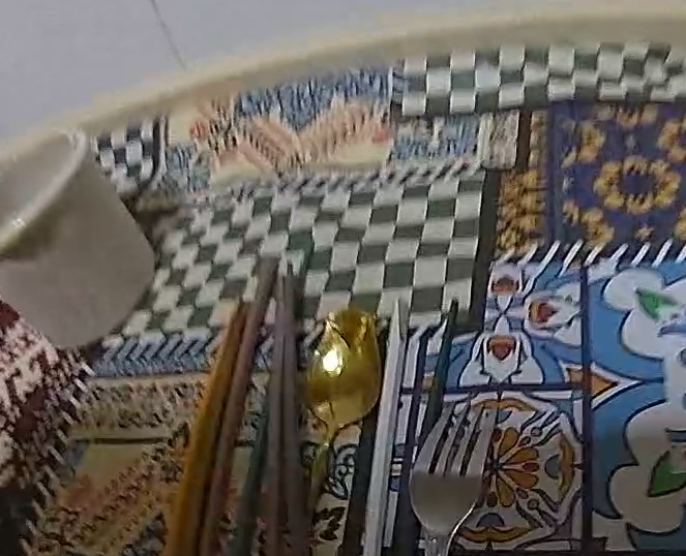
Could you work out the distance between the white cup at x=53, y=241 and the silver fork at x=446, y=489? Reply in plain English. About 22.0 cm apart.
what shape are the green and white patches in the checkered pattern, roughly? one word square
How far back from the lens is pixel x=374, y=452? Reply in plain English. Maybe 23.8 cm.
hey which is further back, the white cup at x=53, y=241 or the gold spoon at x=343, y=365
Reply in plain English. The more distant is the white cup.
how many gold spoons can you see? just one
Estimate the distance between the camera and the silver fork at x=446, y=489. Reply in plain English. Maybe 21.8 cm.
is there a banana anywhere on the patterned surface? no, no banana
